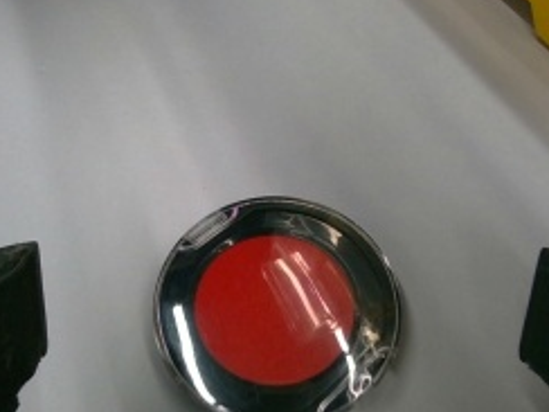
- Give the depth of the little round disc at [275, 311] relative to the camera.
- roughly 122 millimeters
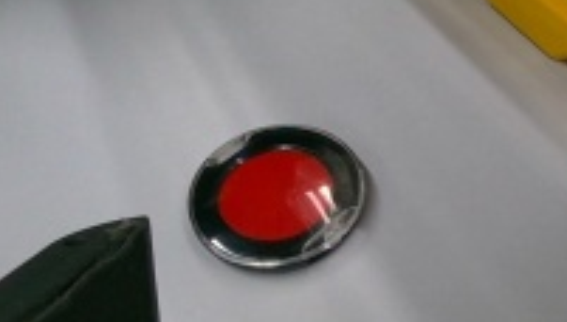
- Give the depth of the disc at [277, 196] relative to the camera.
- roughly 219 millimeters
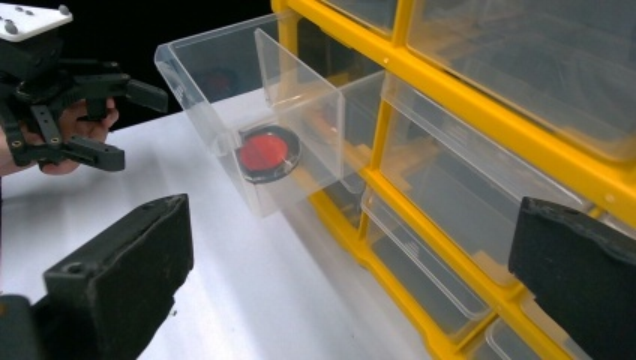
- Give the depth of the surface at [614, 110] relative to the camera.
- roughly 116 millimeters
